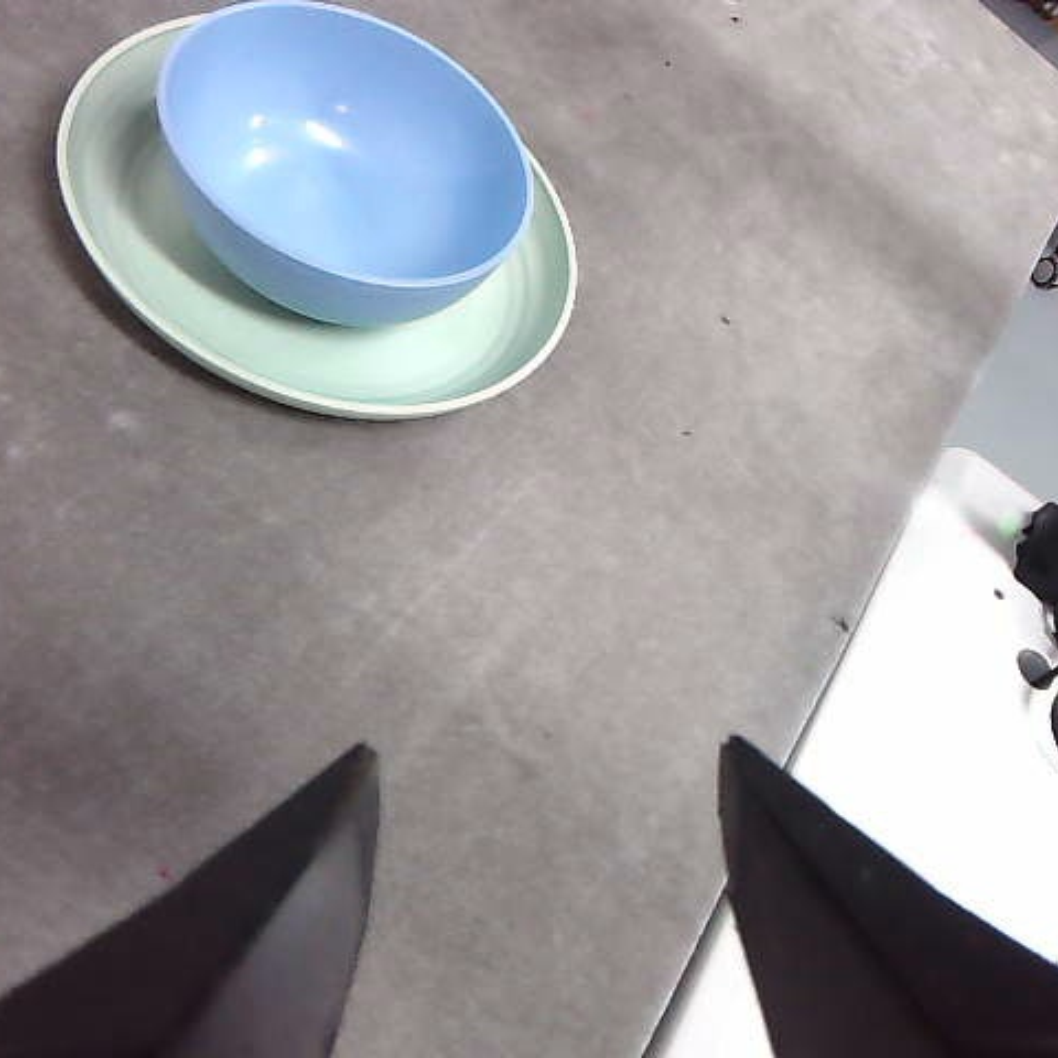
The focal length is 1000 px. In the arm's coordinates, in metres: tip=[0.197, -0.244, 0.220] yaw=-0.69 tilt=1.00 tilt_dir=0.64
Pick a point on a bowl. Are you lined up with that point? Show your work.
Bowl: pixel (342, 155)
Going straight down, the gripper lands at: (311, 1021)
Gap right in the image ≈ -0.033 m (as if seen from straight overhead; perspective puts the point's pixel right of the landing spot)
Gap up in the image ≈ 0.326 m
Image right, in the arm's axes = (cos(yaw), sin(yaw)) = (cos(-0.69), sin(-0.69)) = (0.771, -0.637)
Image up, in the arm's axes = (-sin(yaw), cos(yaw)) = (0.637, 0.771)
Move = gap right * image right + gap up * image up = -0.033 * (0.771, -0.637) + 0.326 * (0.637, 0.771) = (0.182, 0.272) m
Goal = tip + move = (0.197, -0.244) + (0.182, 0.272) = (0.379, 0.028) m
Distance to move = sqrt(0.182^2 + 0.272^2) = 0.327 m
Lined up (within 0.02 m)? 0.327 >= 0.02, so no
